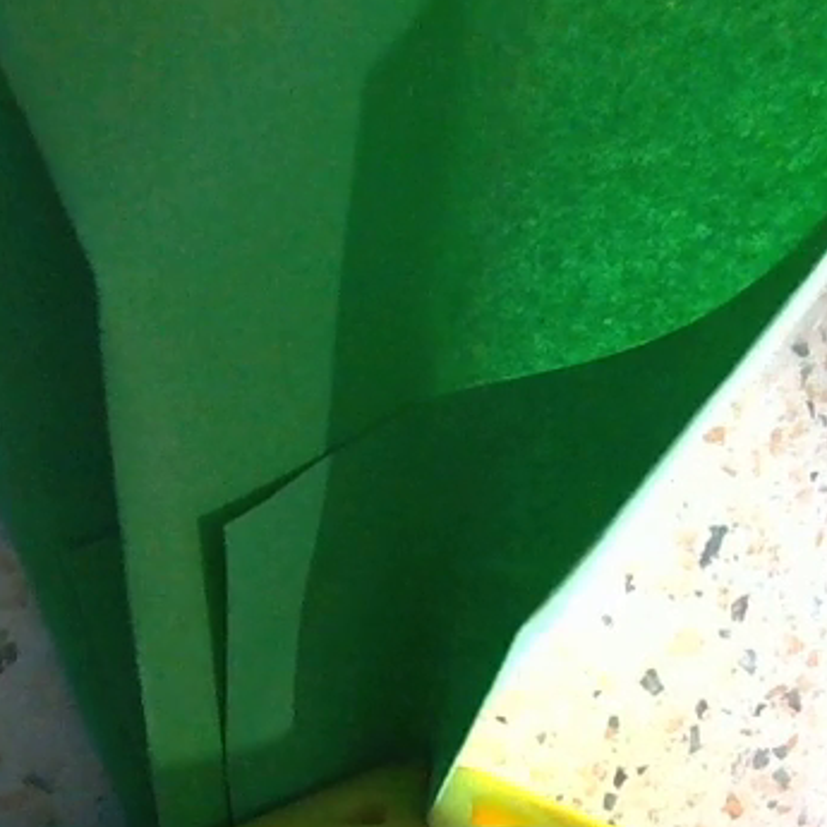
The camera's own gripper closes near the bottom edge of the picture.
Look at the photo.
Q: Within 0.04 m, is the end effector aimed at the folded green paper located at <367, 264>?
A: No.
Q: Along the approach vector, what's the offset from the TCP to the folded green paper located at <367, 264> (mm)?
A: 19 mm.
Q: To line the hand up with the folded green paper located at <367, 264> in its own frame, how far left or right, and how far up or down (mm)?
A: Left: 6 mm, then up: 51 mm.
